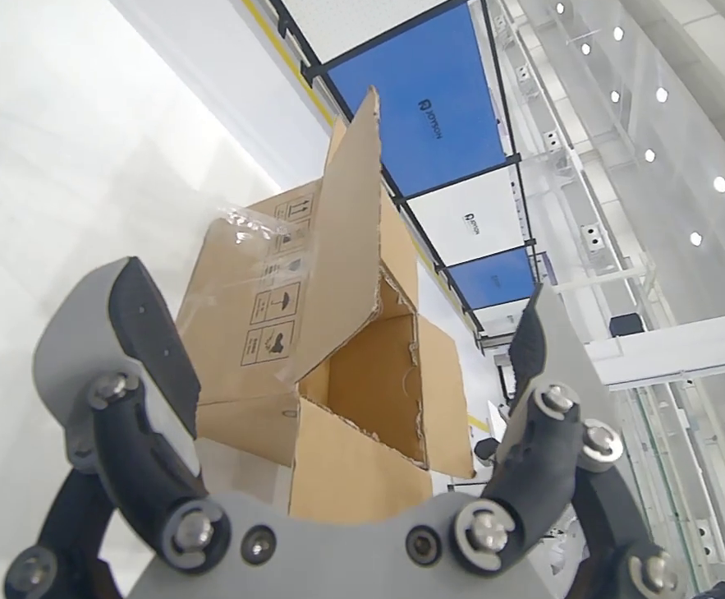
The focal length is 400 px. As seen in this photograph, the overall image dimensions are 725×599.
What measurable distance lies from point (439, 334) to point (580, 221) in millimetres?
6256

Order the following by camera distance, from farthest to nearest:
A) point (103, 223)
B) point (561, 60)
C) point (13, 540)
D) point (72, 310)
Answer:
point (561, 60) > point (103, 223) > point (13, 540) > point (72, 310)

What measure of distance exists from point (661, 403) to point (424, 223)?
4.897 metres

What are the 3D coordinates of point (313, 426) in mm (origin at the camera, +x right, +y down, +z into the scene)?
(-36, 92, 290)

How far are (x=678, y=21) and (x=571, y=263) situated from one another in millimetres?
3273

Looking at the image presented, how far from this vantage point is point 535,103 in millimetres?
6049

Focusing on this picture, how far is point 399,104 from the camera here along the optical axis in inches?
102.59

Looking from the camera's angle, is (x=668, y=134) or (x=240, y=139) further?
(x=668, y=134)

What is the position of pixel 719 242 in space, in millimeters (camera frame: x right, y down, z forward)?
(4601, -715, 4987)

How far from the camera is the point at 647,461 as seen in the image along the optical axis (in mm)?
5884

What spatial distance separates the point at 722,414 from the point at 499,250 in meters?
4.237

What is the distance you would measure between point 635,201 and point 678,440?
11.446 feet

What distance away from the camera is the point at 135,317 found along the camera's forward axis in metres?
0.095

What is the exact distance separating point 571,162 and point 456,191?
3686mm

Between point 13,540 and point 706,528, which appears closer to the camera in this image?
point 13,540

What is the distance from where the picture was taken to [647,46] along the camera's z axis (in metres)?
4.957

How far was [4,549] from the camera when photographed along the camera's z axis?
0.764 feet

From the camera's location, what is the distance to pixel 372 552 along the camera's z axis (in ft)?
0.200

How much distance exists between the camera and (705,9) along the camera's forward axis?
4.165m

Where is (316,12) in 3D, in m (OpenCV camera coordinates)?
(-0.254, -1.594, 2.025)

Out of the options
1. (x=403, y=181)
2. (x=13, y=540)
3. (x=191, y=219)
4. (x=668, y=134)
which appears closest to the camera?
(x=13, y=540)

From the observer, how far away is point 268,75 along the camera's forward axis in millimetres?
1931

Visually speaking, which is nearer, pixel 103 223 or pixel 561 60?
pixel 103 223
